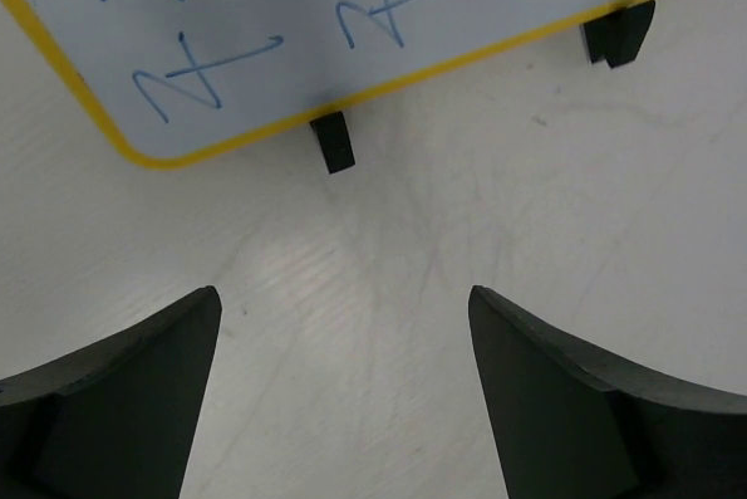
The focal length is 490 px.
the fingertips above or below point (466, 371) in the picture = above
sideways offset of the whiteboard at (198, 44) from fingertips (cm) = left by 5
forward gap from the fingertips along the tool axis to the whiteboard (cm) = 8
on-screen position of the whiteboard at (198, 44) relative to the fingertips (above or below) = above
